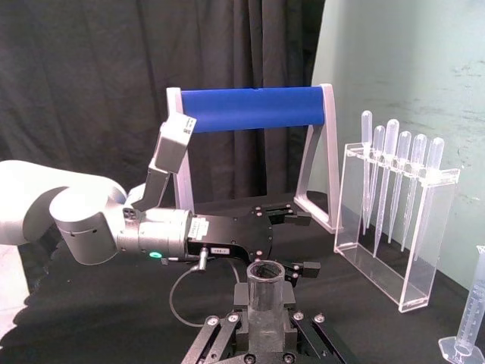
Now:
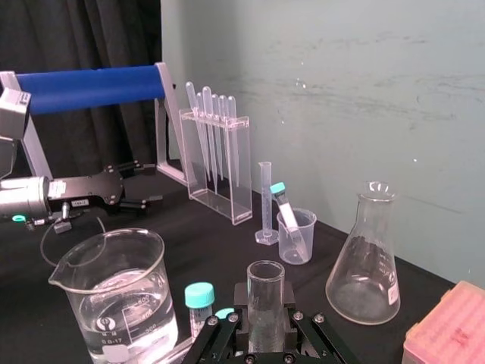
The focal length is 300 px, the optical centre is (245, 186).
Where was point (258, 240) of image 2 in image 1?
[445, 356]
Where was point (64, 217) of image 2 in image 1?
[201, 267]
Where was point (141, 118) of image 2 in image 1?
[284, 141]
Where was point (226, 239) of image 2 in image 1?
[391, 335]
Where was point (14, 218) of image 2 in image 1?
[151, 254]
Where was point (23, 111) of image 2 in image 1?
[186, 142]
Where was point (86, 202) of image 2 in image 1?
[227, 251]
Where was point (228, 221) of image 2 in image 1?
[392, 304]
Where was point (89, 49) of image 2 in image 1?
[244, 67]
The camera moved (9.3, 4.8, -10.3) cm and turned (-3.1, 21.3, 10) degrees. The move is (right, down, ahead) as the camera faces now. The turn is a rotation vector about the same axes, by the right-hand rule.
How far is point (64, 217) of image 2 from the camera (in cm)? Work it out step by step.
Same point in image 1: (201, 267)
Lens distortion: small
Without the rotation = (201, 267) rotated by (3.1, -21.3, -10) degrees = (93, 276)
Disparity in y = 276 - 217 = 59 px
Pixels from centre = 276 - 186 = 90 px
Depth = (focal length * move down - pixels from centre * move ahead) / disparity = (300 * 4.8 - 90 * (-10.3)) / 59 = (1440 - (-927)) / 59 = 2367 / 59 = 40.1 cm
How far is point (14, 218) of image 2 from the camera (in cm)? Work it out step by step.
Same point in image 1: (151, 254)
Lens distortion: small
Without the rotation = (151, 254) rotated by (3.1, -21.3, -10) degrees = (24, 279)
Disparity in y = 279 - 218 = 61 px
Pixels from centre = 279 - 186 = 93 px
Depth = (focal length * move down - pixels from centre * move ahead) / disparity = (300 * 4.8 - 93 * (-10.3)) / 61 = (1440 - (-957.9)) / 61 = 2397.9 / 61 = 39.3 cm
